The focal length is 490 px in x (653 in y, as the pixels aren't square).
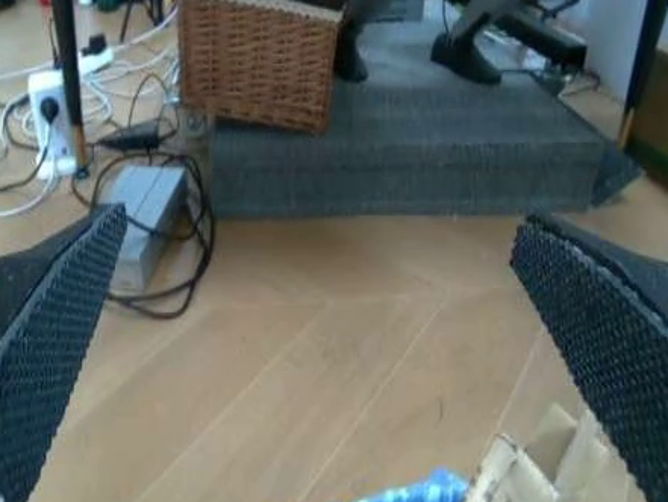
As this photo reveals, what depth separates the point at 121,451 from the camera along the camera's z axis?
58.1 centimetres

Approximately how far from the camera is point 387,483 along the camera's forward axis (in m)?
0.59

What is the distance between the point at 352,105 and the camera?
1.06 meters

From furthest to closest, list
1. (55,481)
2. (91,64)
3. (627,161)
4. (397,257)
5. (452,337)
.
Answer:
(91,64) > (627,161) > (397,257) > (452,337) > (55,481)

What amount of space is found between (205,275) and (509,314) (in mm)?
493

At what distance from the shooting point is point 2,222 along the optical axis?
2.921 feet

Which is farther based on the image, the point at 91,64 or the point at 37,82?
the point at 91,64

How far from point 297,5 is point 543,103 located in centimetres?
59.2

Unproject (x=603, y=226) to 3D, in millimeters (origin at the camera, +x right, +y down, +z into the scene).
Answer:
(520, -37, 1006)

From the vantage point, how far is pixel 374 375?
0.70 metres

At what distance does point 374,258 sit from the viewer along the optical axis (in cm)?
88.3

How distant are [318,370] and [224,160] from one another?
37.3 cm

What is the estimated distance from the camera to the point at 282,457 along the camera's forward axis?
599mm

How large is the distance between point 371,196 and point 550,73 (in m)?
0.69

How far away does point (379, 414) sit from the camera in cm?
65.1

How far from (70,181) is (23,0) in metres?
1.61

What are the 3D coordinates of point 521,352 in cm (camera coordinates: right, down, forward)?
(26.8, 10.8, 74.2)

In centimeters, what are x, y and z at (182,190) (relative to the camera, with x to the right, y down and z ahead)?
(-29.8, -8.9, 93.5)

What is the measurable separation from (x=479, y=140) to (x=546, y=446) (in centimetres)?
78.4

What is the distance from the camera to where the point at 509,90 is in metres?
1.17

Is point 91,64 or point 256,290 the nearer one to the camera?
point 256,290

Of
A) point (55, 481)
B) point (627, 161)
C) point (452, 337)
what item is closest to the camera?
point (55, 481)
